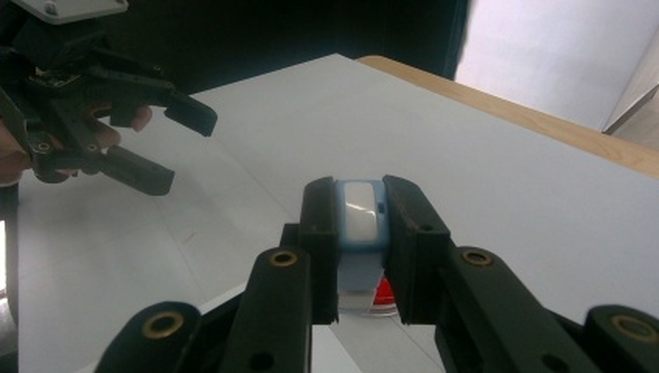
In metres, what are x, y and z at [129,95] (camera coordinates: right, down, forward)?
(-0.151, -0.069, 0.254)

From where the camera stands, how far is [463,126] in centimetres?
40.8

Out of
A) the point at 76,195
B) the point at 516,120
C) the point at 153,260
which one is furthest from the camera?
the point at 516,120

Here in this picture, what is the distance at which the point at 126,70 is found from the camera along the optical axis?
259mm

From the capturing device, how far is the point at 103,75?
0.239m

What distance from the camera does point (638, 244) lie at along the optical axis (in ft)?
0.851

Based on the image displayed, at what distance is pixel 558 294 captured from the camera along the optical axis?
22.9 cm

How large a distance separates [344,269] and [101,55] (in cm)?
26.0

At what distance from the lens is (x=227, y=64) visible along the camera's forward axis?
1219 millimetres

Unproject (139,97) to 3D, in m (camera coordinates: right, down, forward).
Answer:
(-0.146, -0.068, 0.258)

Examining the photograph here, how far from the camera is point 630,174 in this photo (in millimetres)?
326

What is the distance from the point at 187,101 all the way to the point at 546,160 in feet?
1.153

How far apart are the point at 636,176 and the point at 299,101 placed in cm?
38.8

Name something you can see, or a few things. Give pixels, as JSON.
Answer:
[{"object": "dish", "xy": [383, 294]}]

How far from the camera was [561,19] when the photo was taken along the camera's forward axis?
4.327ft

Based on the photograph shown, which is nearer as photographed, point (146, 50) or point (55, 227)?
point (55, 227)

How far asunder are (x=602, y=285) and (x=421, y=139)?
0.216 metres

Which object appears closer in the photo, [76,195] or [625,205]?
[625,205]
